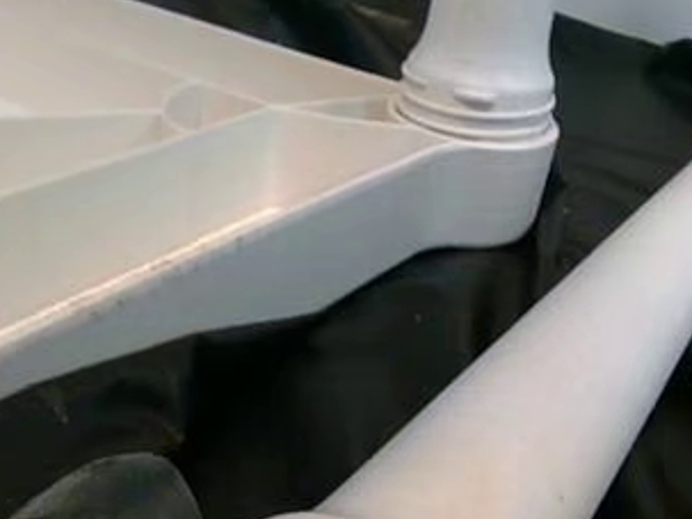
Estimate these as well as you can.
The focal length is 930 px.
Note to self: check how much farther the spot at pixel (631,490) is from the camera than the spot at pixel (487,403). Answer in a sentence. The front-to-back separation from the spot at pixel (487,403) back to the spot at pixel (631,490) is 0.028 m.
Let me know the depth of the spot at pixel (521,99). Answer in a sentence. From the lens, the spot at pixel (521,99) is about 0.254 m away.
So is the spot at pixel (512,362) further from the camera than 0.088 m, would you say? yes
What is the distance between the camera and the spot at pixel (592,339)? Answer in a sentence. In this image, the depth of the spot at pixel (592,339) is roughly 0.175 m.
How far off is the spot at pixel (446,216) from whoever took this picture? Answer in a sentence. From where the picture was taken, the spot at pixel (446,216) is about 0.254 m away.
